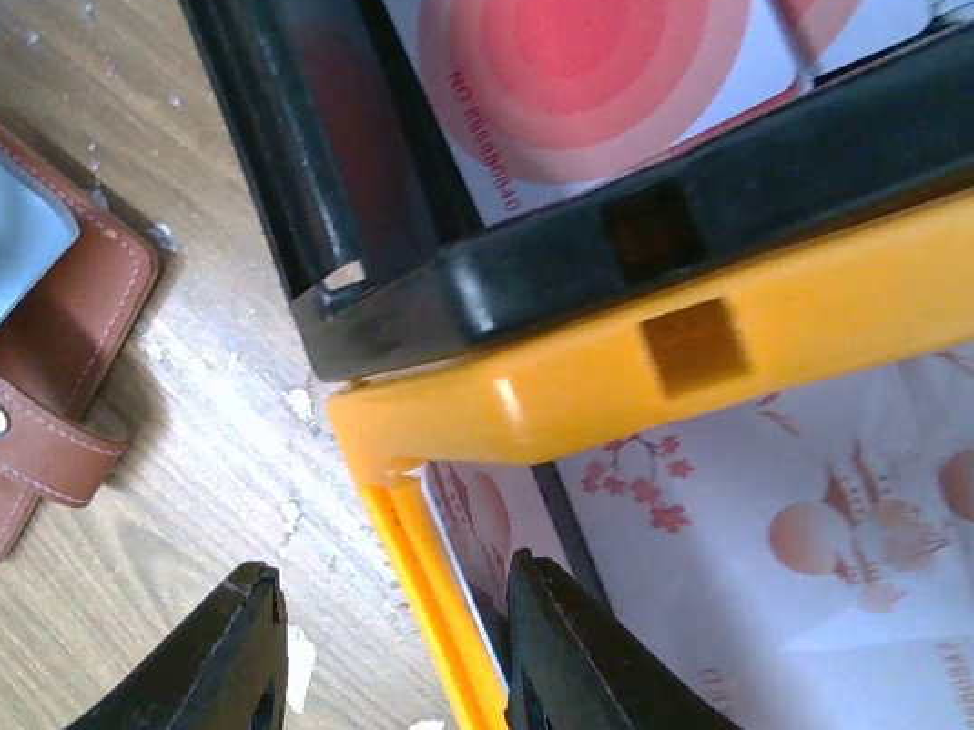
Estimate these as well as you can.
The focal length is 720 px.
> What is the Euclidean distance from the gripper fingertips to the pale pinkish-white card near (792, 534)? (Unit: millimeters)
75 mm
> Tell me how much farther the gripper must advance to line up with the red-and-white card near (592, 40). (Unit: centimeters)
6.3 cm
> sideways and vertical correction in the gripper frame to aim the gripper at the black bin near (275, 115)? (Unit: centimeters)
1.9 cm to the left, 5.6 cm up
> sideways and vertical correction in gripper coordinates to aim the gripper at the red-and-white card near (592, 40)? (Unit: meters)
0.034 m to the right, 0.066 m up
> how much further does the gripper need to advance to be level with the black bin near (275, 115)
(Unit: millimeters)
45 mm
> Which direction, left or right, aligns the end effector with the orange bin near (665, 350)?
Right
